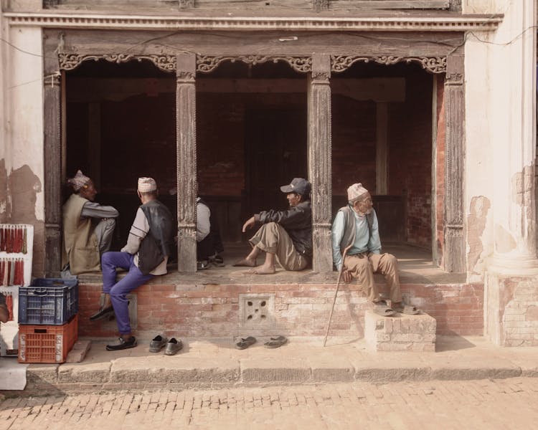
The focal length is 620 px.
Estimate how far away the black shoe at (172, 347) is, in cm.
705.1
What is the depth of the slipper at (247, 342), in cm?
733.4
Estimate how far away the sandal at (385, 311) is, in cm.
724.2
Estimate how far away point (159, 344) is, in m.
7.160
